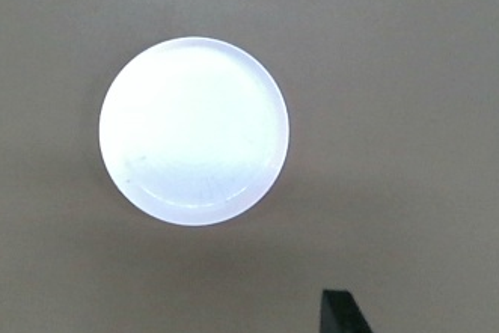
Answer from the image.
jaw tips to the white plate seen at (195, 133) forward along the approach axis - 41.4 cm
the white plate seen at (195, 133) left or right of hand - right
